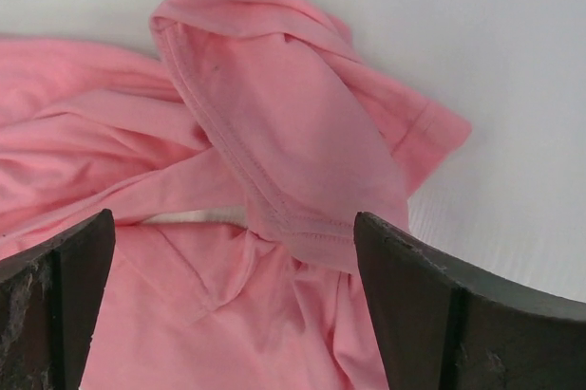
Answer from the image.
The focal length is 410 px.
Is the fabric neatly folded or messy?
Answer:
It is messy, lying crumpled with many loose folds.
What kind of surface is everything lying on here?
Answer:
A plain, pale white-grey surface
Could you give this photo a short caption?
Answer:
A robot gripper's two dark fingers hover over a rumpled pink garment.
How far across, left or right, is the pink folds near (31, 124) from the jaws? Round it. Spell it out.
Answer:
Left by five inches.
